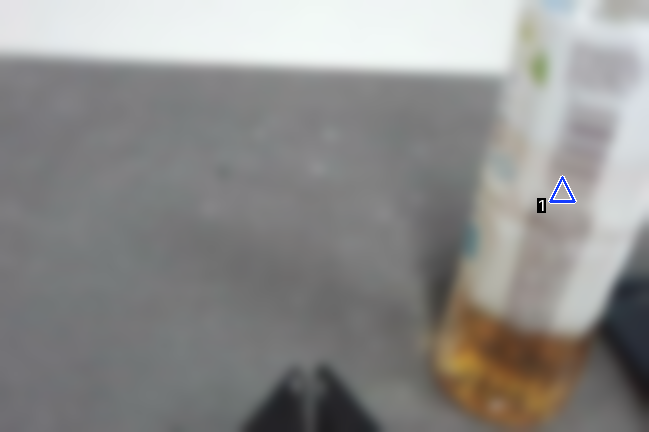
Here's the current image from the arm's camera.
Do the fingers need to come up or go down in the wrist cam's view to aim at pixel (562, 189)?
Up
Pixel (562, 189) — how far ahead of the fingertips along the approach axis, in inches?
Around 3.7 in
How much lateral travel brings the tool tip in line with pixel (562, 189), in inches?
Right 3.4 in
